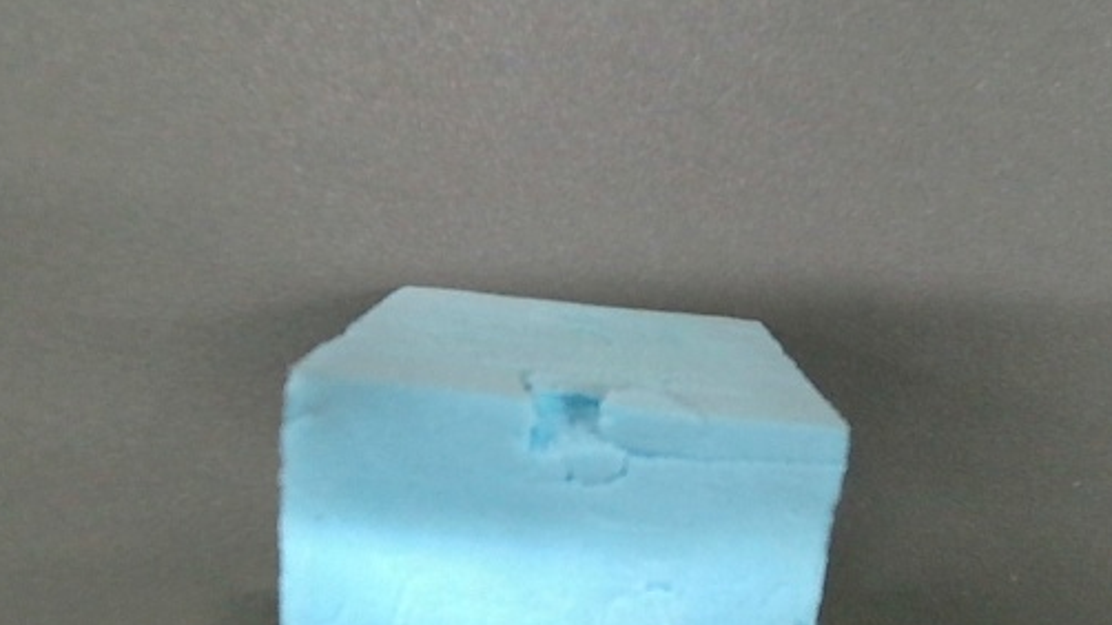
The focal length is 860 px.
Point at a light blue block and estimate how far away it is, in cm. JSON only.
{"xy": [559, 508], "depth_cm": 9.3}
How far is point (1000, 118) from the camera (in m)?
0.139
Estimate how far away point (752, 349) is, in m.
0.127
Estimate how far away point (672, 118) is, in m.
0.139
